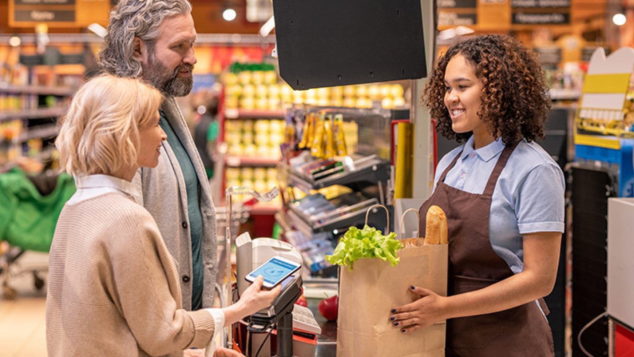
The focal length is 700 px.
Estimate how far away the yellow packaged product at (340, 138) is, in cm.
382.6
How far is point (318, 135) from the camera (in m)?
3.91
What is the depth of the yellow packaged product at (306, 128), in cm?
421.1
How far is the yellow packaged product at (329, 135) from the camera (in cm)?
386.5
